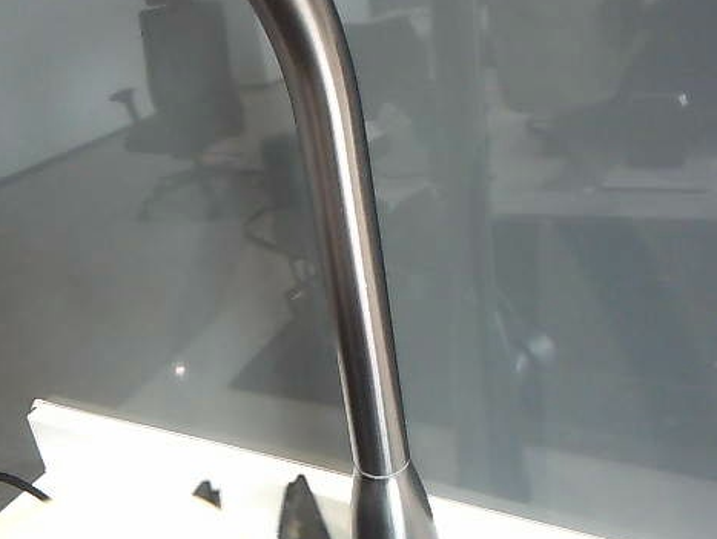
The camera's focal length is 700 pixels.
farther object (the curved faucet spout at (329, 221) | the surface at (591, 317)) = the surface at (591, 317)
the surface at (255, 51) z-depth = 12.9 inches
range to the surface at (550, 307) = 12.7 inches
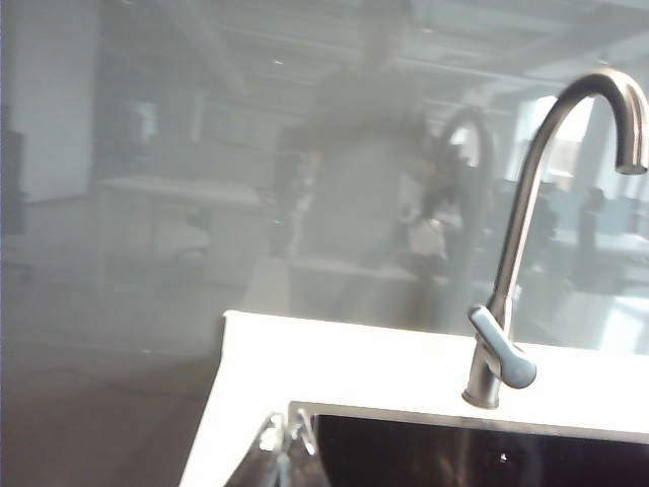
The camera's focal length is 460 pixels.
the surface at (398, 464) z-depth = 20.2 inches
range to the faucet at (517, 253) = 21.6 inches
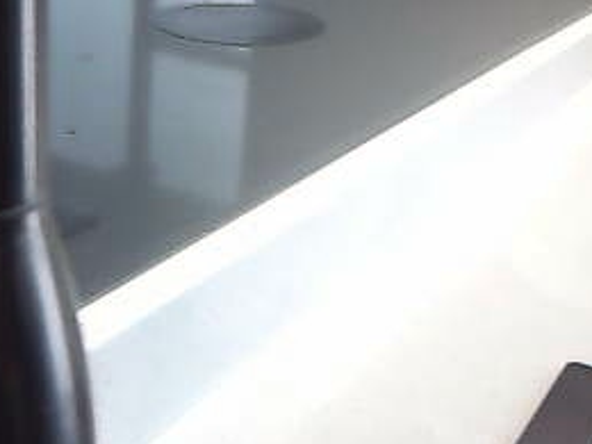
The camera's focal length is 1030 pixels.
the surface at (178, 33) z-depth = 14.3 inches
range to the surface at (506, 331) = 17.7 inches
